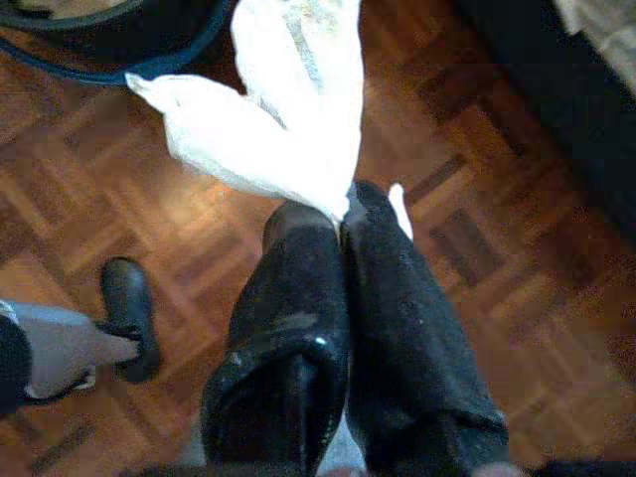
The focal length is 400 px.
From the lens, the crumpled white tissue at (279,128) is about 3in away.
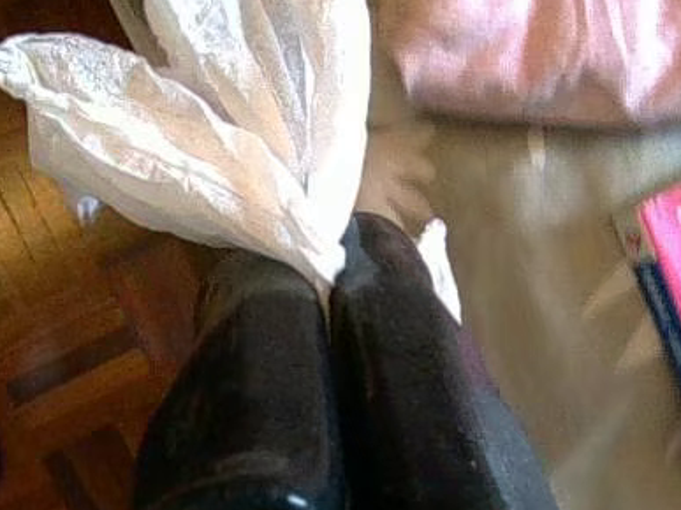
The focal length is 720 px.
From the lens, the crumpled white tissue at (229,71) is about 4in away.
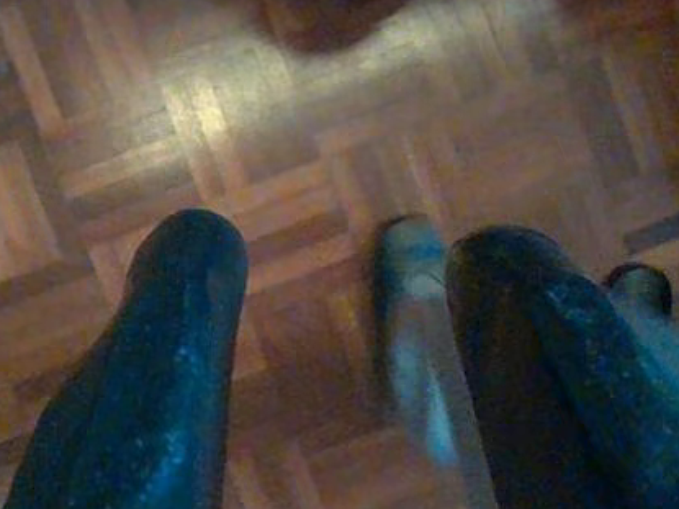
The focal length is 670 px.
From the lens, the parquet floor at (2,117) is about 24in away.
